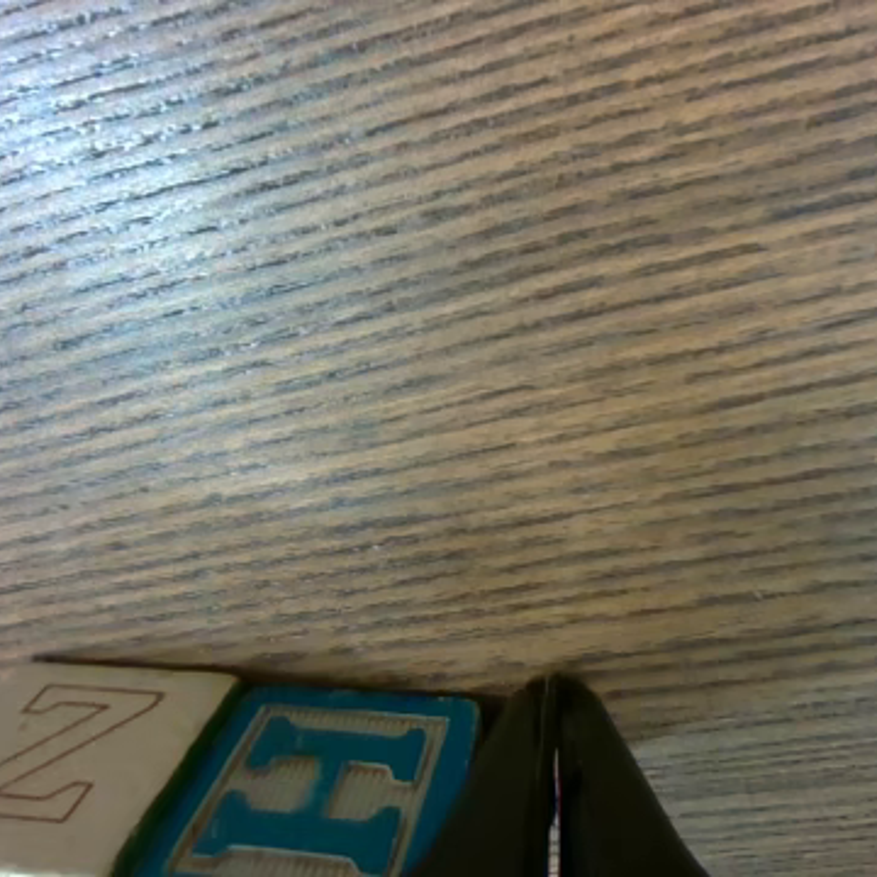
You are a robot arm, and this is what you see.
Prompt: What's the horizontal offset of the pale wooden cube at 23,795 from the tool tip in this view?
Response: Left by 5.5 centimeters.

